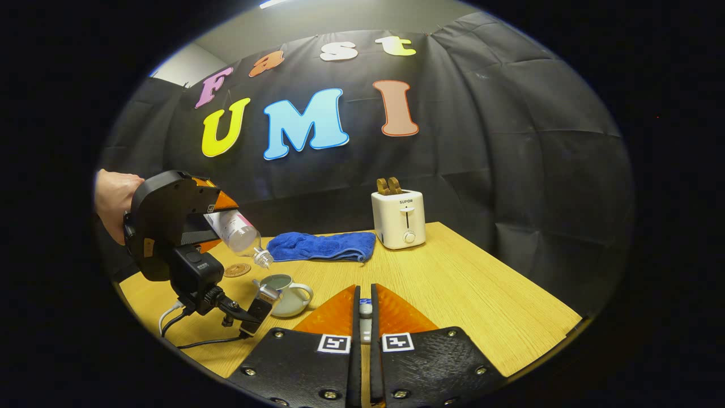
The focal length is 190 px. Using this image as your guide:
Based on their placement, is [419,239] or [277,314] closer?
[277,314]

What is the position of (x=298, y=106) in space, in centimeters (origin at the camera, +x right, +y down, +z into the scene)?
(-27.5, -49.5, 61.1)

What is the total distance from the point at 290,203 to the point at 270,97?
1.937 feet

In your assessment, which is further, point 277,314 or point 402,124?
point 402,124

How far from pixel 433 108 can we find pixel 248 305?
954mm

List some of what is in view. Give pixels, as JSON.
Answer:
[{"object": "teapot lid", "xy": [366, 309]}]

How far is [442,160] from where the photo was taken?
65.8 cm

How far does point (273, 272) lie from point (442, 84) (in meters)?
1.031

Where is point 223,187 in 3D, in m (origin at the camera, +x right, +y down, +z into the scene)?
(-0.661, -0.119, 0.653)

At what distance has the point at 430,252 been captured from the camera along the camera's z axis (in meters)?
0.428

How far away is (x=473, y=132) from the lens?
21.03 inches

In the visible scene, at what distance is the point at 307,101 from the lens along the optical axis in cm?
60.8

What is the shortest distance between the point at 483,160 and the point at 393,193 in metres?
0.375

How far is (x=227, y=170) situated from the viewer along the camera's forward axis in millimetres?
639

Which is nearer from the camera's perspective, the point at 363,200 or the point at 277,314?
the point at 277,314

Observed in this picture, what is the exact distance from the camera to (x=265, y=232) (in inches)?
27.77

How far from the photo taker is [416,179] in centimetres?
68.4

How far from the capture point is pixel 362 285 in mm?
327
